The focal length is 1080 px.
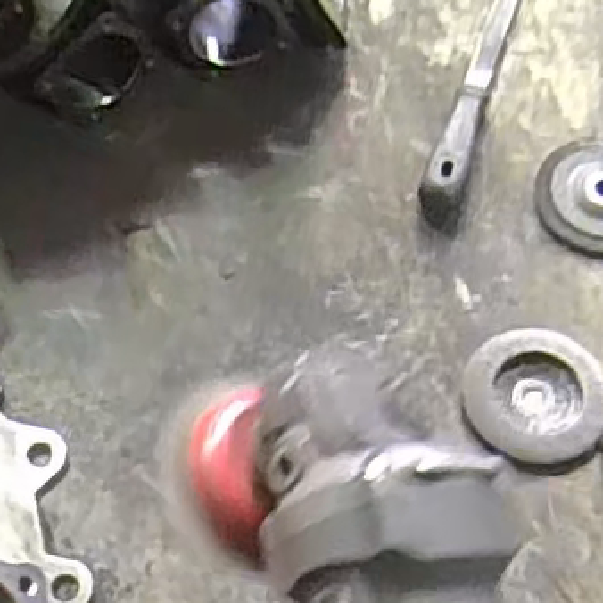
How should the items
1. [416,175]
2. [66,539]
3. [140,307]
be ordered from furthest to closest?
[416,175], [140,307], [66,539]

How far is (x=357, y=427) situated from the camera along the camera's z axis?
13.55 inches

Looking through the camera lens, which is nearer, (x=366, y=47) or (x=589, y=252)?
(x=589, y=252)

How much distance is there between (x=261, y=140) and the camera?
83.5 cm

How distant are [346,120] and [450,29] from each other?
0.414 feet

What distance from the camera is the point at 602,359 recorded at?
76.6 centimetres

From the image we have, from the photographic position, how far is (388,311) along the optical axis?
768 millimetres

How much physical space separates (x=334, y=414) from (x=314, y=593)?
0.058 metres

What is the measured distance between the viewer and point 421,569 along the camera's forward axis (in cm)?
30.7

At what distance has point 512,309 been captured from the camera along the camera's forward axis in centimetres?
77.5

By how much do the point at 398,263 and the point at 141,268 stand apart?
18.5 cm

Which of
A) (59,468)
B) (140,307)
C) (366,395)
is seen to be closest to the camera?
(366,395)

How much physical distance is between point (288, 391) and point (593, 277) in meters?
0.490

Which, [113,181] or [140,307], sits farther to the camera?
[113,181]

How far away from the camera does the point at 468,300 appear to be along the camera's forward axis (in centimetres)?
77.5

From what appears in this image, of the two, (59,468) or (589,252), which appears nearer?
(59,468)

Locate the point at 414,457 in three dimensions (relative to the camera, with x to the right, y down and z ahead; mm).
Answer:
(34, 46, 318)

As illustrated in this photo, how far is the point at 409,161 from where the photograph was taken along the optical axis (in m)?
0.832

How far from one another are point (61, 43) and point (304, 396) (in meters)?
0.463

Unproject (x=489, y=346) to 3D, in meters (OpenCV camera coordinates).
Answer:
(0.130, 0.032, 0.752)

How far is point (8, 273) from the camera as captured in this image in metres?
0.758

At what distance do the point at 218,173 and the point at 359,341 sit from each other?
17.2cm

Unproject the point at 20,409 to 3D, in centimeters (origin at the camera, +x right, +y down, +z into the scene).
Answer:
(-18.8, 7.2, 70.9)
